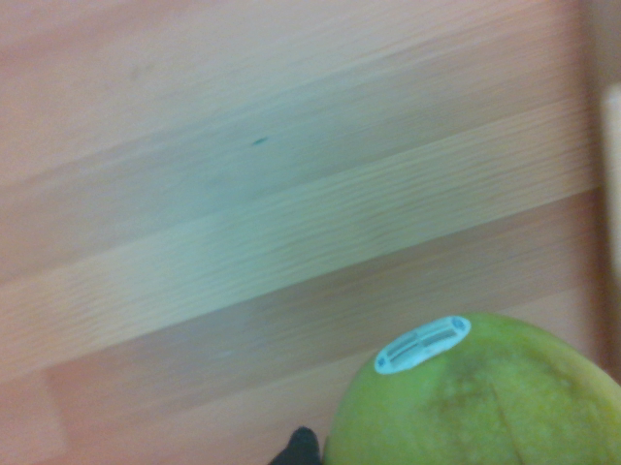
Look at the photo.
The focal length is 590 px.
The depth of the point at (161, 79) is 27 cm.
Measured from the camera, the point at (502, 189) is 27 cm away.
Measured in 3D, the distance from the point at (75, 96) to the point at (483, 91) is 18 cm.
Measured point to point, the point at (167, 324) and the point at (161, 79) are 11 cm apart.
